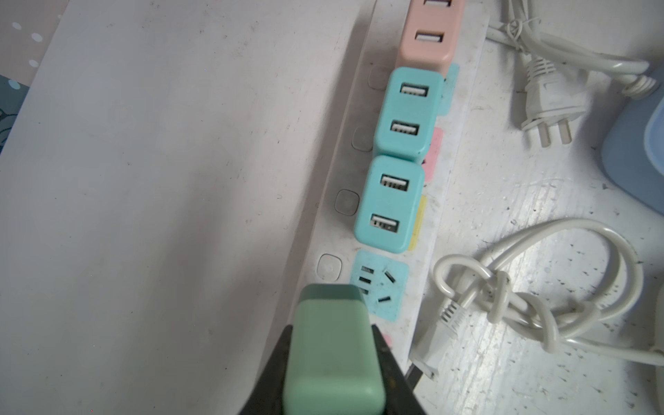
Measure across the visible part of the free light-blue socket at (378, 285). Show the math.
Physical span ≈ 3.4 cm
Edge pixels: (350, 277), (404, 293)
Span in the image = √((404 - 350)² + (293 - 277)²) = 56 px
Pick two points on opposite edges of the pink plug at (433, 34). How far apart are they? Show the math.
Physical span ≈ 2.6 cm
Edge pixels: (404, 28), (457, 40)
Span in the image = √((457 - 404)² + (40 - 28)²) = 54 px
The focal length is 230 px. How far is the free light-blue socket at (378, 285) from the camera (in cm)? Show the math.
Depth = focal length × physical span / span in the image = 230 × 3.4 / 56 = 14.0 cm
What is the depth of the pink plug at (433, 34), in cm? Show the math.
Depth = focal length × physical span / span in the image = 230 × 2.6 / 54 = 11.1 cm
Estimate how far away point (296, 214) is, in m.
0.19
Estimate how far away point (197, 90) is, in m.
0.22
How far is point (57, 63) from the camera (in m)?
0.26
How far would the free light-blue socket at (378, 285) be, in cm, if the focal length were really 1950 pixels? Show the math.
Depth = focal length × physical span / span in the image = 1950 × 3.4 / 56 = 118.4 cm
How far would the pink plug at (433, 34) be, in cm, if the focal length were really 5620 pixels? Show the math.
Depth = focal length × physical span / span in the image = 5620 × 2.6 / 54 = 270.6 cm
